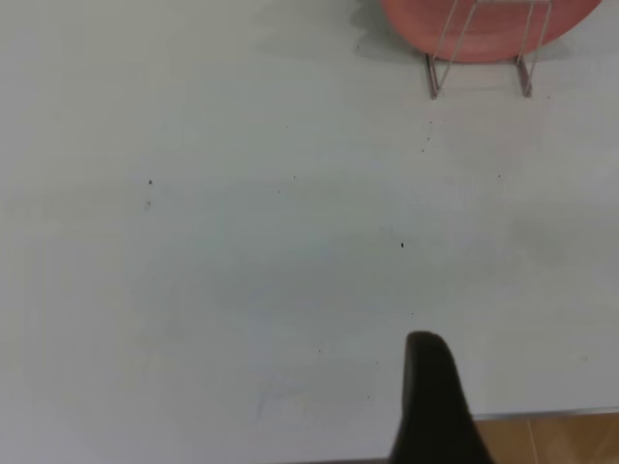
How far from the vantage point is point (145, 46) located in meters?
0.566

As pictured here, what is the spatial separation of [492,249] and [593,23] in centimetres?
27.1

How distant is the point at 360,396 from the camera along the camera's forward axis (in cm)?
42.0

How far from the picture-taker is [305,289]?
0.456 metres

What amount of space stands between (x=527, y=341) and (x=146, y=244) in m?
0.301

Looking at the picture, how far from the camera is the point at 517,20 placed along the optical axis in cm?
48.9

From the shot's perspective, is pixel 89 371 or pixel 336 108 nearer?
pixel 89 371

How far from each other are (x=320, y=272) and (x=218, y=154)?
142 millimetres

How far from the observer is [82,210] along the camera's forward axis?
48.8cm

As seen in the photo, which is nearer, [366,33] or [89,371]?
[89,371]

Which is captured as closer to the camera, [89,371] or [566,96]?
[89,371]

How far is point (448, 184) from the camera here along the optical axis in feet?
1.631

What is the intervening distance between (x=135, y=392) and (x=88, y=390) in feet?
0.111

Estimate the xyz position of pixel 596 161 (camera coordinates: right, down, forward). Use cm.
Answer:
(23.6, -6.5, 50.5)

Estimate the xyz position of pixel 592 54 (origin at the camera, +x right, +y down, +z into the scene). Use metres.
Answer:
(0.257, -0.172, 0.558)

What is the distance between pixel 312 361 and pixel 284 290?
59 mm

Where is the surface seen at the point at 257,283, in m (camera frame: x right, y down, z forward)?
(-0.045, 0.035, 0.458)

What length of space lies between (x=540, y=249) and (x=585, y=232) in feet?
0.134

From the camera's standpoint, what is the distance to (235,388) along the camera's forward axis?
42.3cm

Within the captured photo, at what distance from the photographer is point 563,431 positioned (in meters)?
0.410

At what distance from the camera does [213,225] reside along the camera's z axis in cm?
48.1
